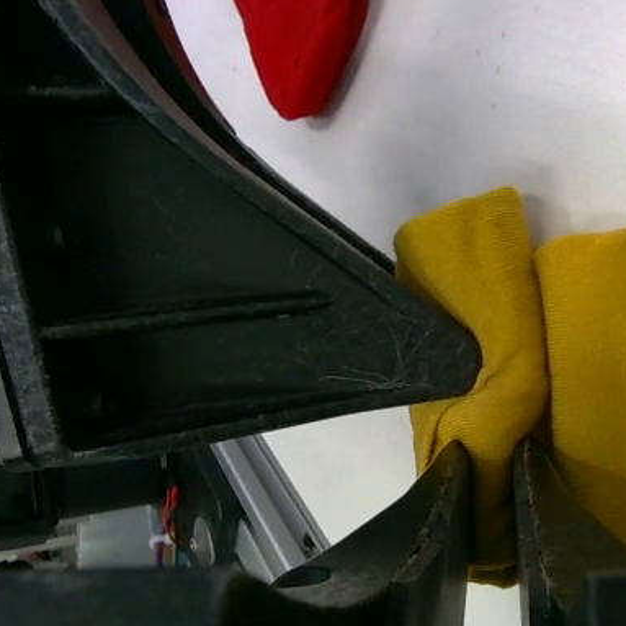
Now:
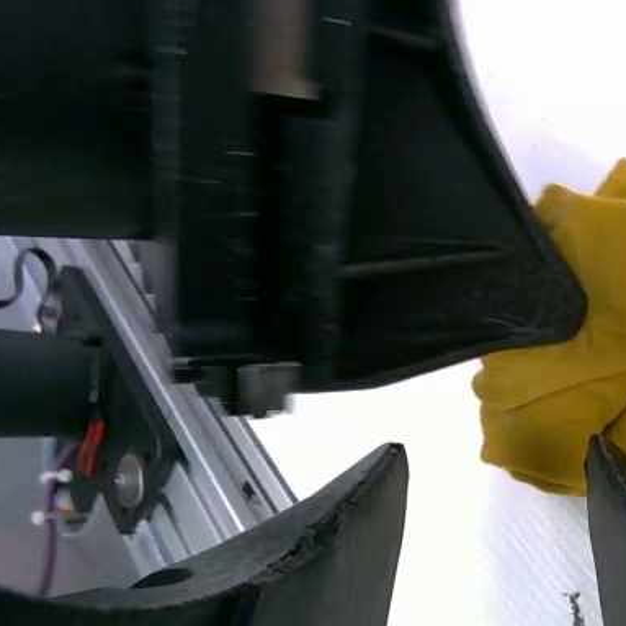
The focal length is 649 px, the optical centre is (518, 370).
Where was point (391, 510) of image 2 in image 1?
on the gripper
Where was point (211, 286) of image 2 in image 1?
moved
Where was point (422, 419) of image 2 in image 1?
hidden
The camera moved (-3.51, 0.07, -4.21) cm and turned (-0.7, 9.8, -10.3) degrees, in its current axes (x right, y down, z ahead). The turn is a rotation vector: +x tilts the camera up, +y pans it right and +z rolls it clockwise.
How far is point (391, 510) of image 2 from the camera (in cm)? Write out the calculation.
Same point in image 1: it moves with the camera, so can't triangulate
Depth by eye ≈ 13.0 cm
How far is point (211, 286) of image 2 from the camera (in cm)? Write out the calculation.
Same point in image 1: it moved, so can't triangulate
Depth by eye ≈ 8.9 cm
